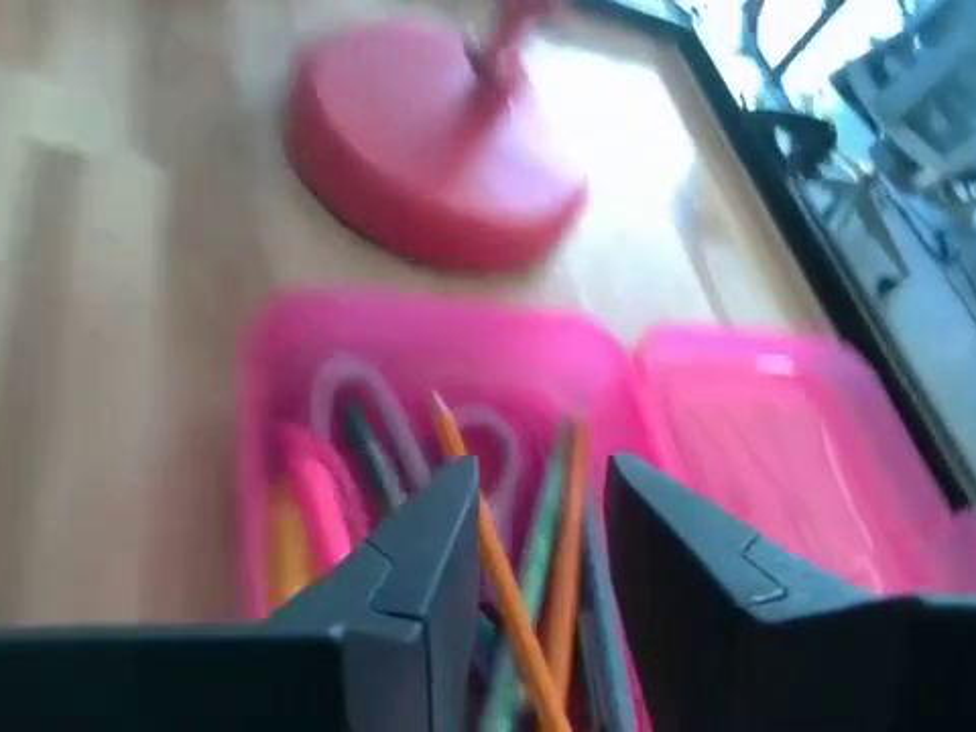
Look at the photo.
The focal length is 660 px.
How far ahead, along the approach direction, is the teal pencil at 541,547 from the gripper fingers in millimetres? Digits only. Answer: 80
Which direction, up or down in its own view, must the hand go to point right at the orange pencil at 566,582? Answer: down
Need to align with the teal pencil at 541,547: what's my horizontal and vertical correction in millimetres? Answer: 10 to the right and 71 down
How far ahead, along the approach direction, is the orange pencil at 566,582 from the gripper fingers in millimetres? Digits only. Answer: 73
The orange pencil at 566,582 sideways from the fingers: how far in millimetres? Answer: 17 to the right
